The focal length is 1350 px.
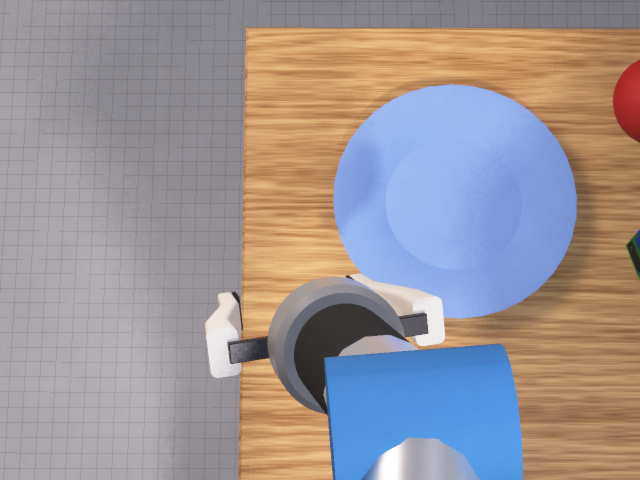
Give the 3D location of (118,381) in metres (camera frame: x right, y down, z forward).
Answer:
(-0.243, 0.170, 1.627)

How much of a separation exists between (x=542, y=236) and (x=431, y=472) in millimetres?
476

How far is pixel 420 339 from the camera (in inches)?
29.94

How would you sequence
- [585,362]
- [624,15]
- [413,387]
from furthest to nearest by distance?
[624,15] → [585,362] → [413,387]

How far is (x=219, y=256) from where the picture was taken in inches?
65.62

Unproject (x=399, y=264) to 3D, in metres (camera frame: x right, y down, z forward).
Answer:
(0.057, 0.018, 0.972)

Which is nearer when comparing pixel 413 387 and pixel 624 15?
pixel 413 387

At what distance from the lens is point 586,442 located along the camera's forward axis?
0.949m

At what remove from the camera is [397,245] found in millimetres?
980

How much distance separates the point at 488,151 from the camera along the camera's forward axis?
39.36 inches

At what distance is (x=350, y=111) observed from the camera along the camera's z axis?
1.012 metres

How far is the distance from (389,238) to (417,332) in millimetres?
233

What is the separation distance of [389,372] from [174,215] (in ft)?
3.785

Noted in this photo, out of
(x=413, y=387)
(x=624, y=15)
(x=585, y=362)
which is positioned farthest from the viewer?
(x=624, y=15)

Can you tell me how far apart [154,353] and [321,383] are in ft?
3.351

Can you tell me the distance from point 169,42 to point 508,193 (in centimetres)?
84.7

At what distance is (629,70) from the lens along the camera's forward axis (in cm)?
96.9

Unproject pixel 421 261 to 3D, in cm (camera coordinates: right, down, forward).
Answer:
(7.3, 1.6, 97.8)

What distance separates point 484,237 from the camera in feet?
3.225

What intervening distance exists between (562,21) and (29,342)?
78.8 centimetres

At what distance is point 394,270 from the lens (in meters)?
0.969

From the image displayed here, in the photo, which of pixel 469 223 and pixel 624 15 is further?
pixel 624 15

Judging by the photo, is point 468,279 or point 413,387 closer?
point 413,387
